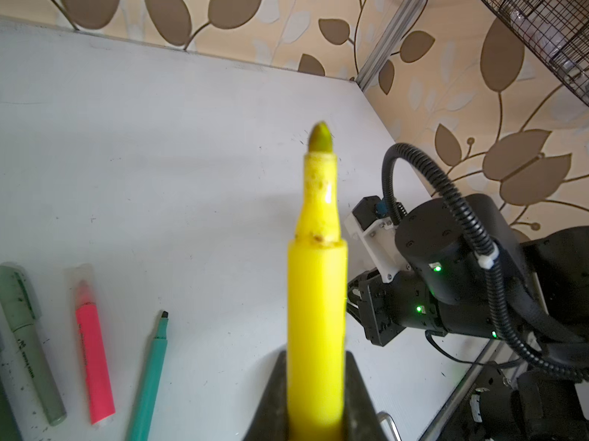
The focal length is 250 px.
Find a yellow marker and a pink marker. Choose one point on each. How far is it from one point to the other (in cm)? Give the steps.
Yellow marker: at (317, 246), depth: about 5.9 cm
Pink marker: at (88, 318), depth: about 23.0 cm
Gap in the image plane: about 22.3 cm
Depth gap = 23.0 - 5.9 = 17.1 cm
Straight-line distance = sqrt(gap in the image plane^2 + depth gap^2) = sqrt(22.3^2 + 17.1^2) = 28.1 cm
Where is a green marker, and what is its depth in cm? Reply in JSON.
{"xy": [43, 382], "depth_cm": 20.4}
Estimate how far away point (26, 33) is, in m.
0.346
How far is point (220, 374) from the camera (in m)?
0.265
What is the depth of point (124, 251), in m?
0.277
